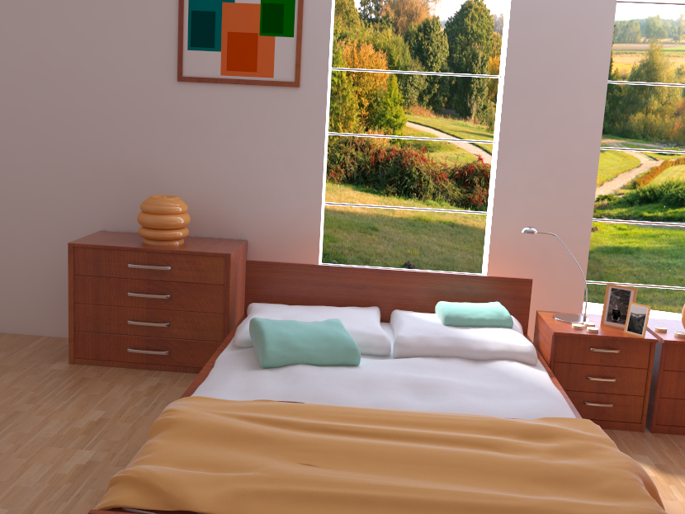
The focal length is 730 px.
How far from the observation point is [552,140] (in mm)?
3733

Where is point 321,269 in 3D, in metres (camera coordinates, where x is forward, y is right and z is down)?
(3.67, -0.11, 0.06)

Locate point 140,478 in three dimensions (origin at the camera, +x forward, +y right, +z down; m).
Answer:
(1.92, -0.53, 0.58)

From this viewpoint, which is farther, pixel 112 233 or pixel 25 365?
pixel 112 233

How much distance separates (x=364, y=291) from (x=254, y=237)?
2.26 feet

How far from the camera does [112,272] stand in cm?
358

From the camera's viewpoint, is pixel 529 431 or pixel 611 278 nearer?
pixel 529 431

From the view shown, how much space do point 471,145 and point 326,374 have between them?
11.4ft

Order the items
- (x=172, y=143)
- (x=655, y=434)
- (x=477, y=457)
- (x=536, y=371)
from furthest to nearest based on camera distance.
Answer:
(x=172, y=143), (x=655, y=434), (x=536, y=371), (x=477, y=457)

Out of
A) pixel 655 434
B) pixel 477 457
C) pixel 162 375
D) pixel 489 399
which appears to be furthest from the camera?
pixel 162 375

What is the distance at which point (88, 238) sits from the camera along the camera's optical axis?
12.2 ft

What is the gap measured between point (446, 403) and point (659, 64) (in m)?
3.93

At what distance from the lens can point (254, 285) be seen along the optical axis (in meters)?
3.71

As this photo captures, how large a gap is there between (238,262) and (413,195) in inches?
99.2

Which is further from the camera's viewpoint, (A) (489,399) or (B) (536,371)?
(B) (536,371)

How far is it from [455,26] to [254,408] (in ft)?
13.6

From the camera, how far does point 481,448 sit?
2217mm

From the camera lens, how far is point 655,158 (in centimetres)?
551

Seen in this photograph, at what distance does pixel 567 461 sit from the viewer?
2.14 meters

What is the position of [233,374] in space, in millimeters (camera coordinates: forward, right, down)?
(2751, -408, 442)

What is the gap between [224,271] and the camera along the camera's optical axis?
3544 mm

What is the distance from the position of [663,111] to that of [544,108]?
87.8 inches

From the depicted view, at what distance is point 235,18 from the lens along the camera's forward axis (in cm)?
372
